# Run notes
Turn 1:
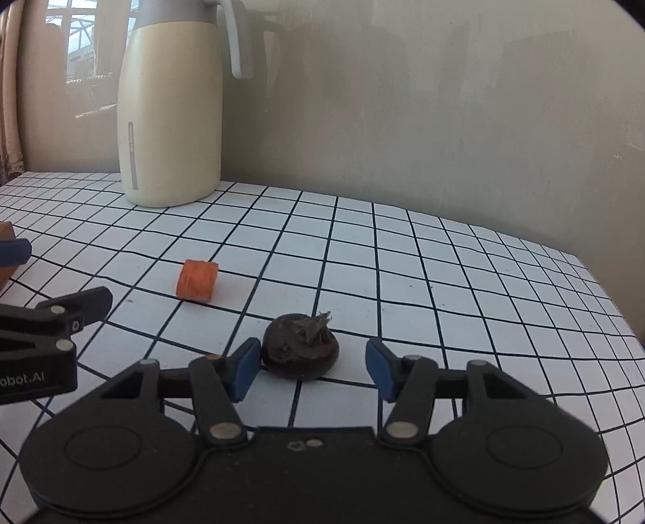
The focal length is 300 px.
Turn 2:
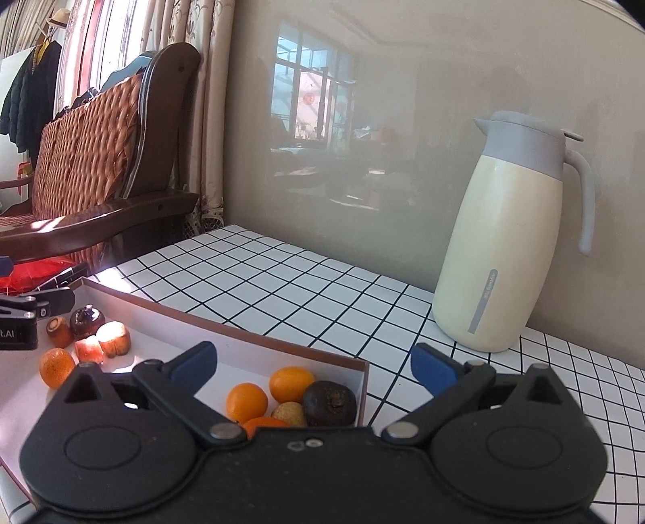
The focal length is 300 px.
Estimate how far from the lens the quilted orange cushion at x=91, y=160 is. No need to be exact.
56 centimeters.
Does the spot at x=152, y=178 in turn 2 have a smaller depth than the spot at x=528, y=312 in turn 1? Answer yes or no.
No.
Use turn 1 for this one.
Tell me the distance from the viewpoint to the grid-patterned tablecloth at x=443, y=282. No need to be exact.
26 centimeters.
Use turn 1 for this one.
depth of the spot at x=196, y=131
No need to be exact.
28 centimeters.
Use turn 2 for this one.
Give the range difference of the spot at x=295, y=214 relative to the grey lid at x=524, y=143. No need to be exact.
34 centimeters.
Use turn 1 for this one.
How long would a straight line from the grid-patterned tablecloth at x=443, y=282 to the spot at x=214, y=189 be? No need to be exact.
29 centimeters.
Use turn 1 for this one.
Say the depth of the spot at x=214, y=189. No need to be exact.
35 centimeters.
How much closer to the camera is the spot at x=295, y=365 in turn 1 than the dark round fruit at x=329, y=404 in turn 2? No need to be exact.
5 centimeters.
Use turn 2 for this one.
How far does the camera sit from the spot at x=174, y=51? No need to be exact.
43 centimeters.
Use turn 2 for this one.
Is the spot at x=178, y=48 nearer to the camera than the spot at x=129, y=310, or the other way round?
The spot at x=129, y=310.
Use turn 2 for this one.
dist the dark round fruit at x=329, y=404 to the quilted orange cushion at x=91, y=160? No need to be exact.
78 centimeters.
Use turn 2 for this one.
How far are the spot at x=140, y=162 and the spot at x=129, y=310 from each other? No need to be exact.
37 centimeters.
